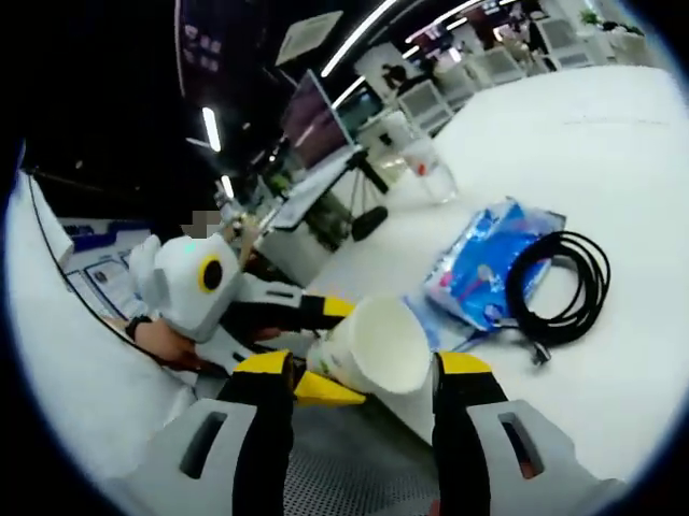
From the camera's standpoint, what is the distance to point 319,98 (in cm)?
45.6

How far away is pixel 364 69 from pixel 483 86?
209.9 cm

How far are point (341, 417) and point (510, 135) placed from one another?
0.592 m

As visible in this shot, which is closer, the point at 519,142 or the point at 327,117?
the point at 519,142

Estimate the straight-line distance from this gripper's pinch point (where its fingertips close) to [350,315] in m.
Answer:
0.024

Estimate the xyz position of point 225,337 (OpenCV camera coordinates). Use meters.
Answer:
(-0.099, 0.065, 0.146)

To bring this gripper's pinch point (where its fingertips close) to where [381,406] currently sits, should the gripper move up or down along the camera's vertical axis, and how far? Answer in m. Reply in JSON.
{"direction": "down", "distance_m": 0.108}

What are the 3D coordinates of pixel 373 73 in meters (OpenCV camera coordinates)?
(0.318, -3.122, 3.061)

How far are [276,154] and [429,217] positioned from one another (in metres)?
4.598

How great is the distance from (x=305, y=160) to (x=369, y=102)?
3.750 m

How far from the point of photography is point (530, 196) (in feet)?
0.785

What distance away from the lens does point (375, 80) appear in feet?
10.296

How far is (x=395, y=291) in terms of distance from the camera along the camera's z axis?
0.311 meters

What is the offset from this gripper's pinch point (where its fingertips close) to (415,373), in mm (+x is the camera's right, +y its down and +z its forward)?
(29, 25, 4)

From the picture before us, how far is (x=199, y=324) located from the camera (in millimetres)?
125

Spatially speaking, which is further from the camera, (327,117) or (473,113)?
(473,113)

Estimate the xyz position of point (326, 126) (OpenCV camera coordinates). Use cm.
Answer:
(-7.1, -31.9, 51.0)

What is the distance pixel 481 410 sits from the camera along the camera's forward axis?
0.047 metres

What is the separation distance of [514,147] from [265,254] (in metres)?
1.790

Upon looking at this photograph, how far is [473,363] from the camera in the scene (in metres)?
0.076

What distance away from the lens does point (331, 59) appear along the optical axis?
317.8 cm

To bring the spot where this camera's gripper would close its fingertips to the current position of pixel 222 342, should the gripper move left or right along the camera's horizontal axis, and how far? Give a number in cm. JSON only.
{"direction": "left", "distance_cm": 11.1}

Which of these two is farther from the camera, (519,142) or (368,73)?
(368,73)

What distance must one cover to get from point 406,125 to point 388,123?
0.030 meters

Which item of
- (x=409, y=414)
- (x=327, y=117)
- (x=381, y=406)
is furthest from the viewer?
(x=327, y=117)

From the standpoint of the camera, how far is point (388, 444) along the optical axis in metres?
0.159

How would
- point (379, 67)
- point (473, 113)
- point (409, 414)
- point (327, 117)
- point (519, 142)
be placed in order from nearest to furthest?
point (409, 414) < point (519, 142) < point (327, 117) < point (473, 113) < point (379, 67)
